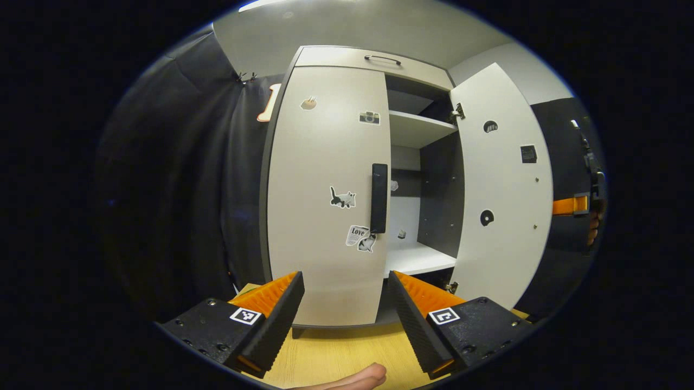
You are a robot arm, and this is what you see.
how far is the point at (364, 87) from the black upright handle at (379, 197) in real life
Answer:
31.2 centimeters
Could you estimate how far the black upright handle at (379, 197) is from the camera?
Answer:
31.4 centimeters
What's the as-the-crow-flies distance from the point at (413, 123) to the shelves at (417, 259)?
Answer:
45.6 centimeters
